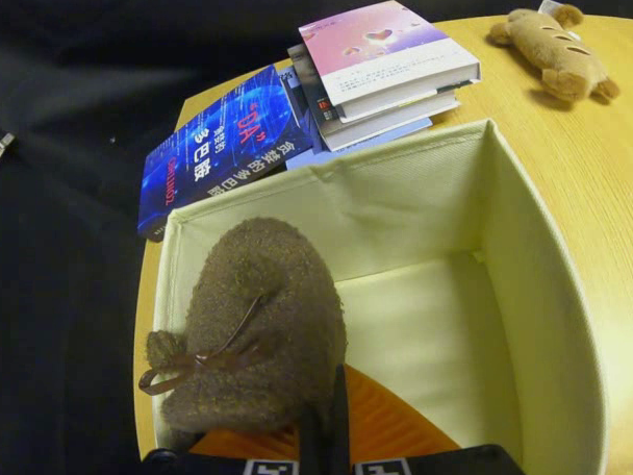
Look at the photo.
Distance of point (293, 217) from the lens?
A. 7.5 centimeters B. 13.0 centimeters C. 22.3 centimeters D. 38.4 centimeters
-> C. 22.3 centimeters
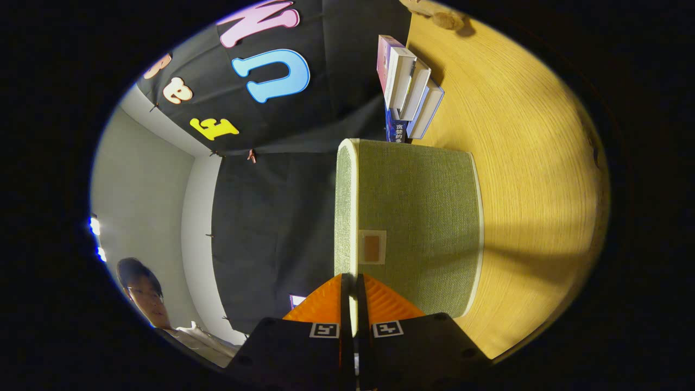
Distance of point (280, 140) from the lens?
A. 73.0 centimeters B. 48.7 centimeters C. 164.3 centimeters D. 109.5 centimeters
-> D. 109.5 centimeters
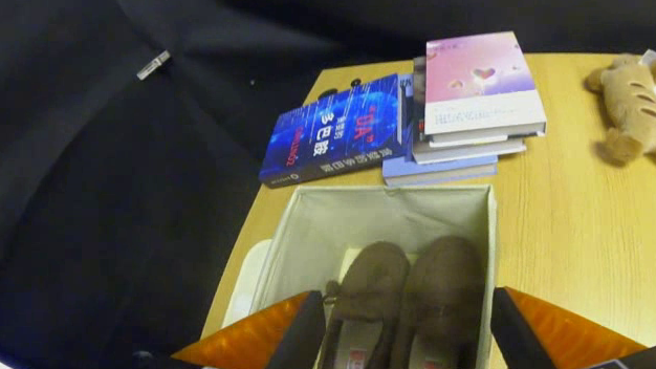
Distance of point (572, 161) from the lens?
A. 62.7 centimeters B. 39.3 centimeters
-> B. 39.3 centimeters
